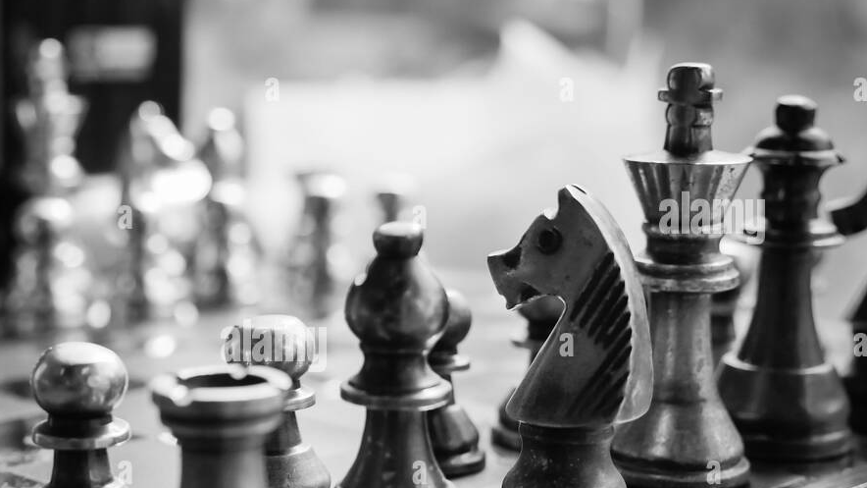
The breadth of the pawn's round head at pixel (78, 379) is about 1.5 centimetres.
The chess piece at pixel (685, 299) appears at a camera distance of 38.6 centimetres.
